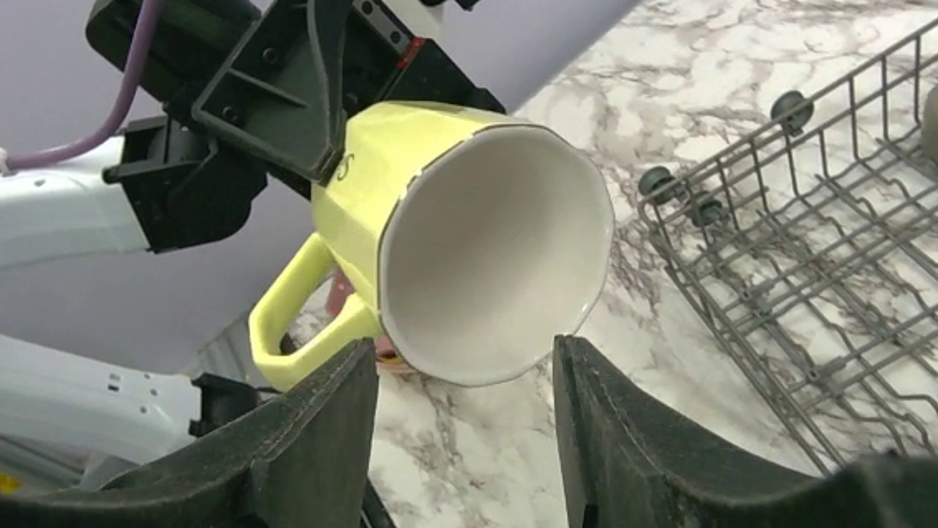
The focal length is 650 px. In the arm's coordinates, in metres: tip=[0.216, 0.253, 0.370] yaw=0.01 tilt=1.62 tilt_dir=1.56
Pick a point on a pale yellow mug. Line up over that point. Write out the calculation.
Pale yellow mug: pixel (464, 220)
Spot straight below the gripper: below the picture
Gap right in the picture ≈ -0.012 m
Gap up in the picture ≈ 0.068 m
Picture right, in the arm's axes = (cos(yaw), sin(yaw)) = (cos(0.01), sin(0.01)) = (1.000, 0.010)
Picture up, in the arm's axes = (-sin(yaw), cos(yaw)) = (-0.010, 1.000)
Move = gap right × picture right + gap up × picture up = -0.012 × (1.000, 0.010) + 0.068 × (-0.010, 1.000) = (-0.013, 0.068) m
Target = tip + move = (0.216, 0.253) + (-0.013, 0.068) = (0.203, 0.321) m
Length of the move = √((-0.013)² + 0.068²) = 0.069 m
Lined up before moving (within 0.02 m)? 0.069 ≥ 0.02, so no
